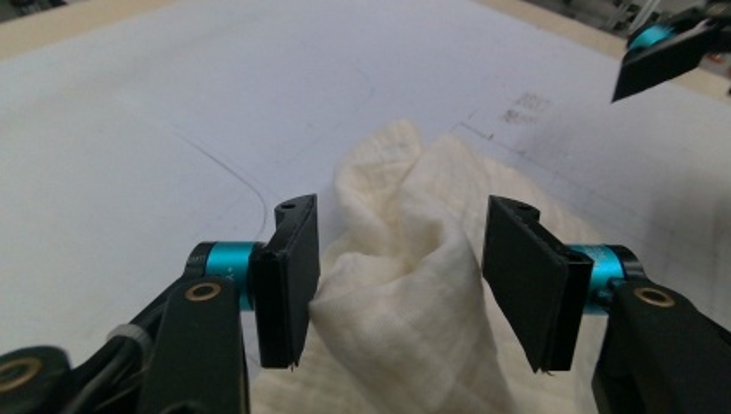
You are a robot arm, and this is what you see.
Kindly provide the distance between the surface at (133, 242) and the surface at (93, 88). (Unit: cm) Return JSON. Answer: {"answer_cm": 13.3}
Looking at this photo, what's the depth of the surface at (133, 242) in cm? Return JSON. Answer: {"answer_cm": 17.8}
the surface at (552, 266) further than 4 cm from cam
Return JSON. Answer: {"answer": true}
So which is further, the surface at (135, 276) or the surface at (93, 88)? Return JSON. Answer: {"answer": "surface at (93, 88)"}
